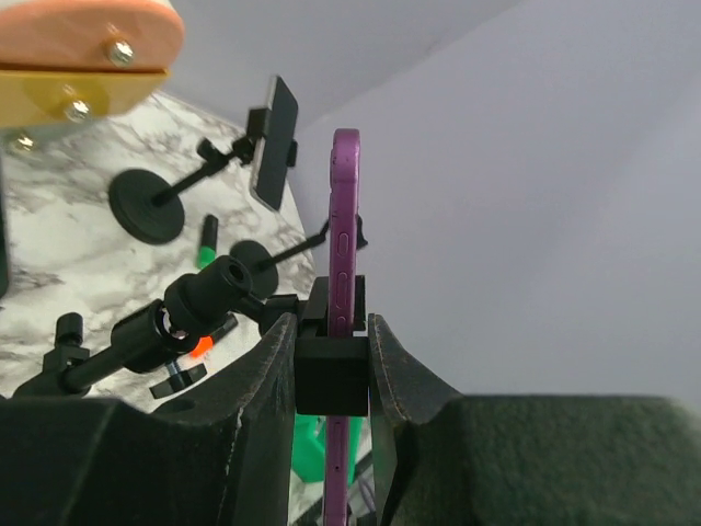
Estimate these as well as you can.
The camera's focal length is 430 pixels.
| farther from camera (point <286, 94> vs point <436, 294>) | point <436, 294> |
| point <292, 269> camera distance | 34.5 inches |
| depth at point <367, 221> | 37.2 inches |
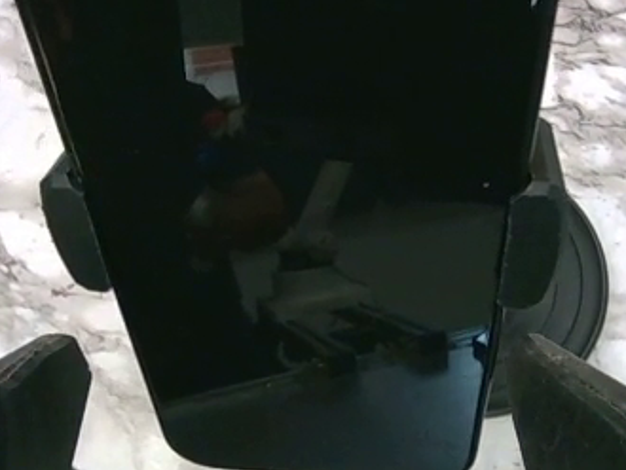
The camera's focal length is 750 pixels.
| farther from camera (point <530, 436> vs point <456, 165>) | point <530, 436> |
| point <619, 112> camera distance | 12.7 inches |
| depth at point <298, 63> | 4.0 inches |
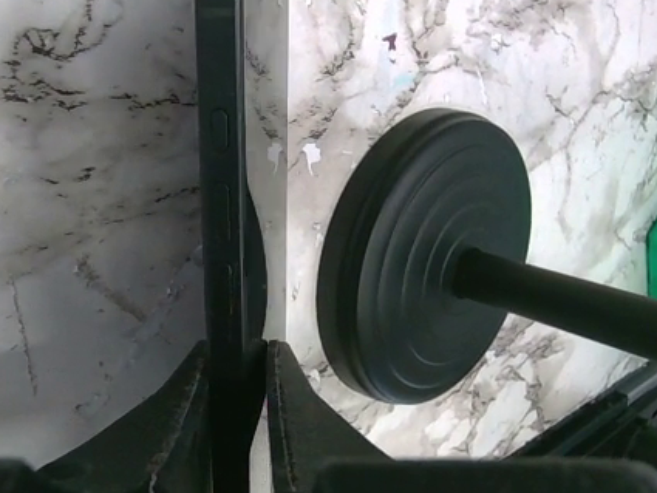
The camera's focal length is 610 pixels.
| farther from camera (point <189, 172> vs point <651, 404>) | point <651, 404> |
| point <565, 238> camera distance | 13.0 inches |
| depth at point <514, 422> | 13.6 inches |
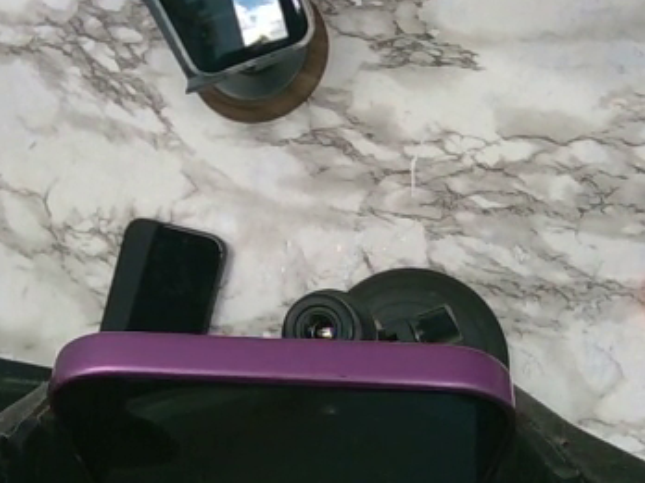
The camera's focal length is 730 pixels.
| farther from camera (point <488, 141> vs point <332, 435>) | point <488, 141> |
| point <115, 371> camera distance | 4.0 inches |
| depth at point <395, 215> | 17.6 inches |
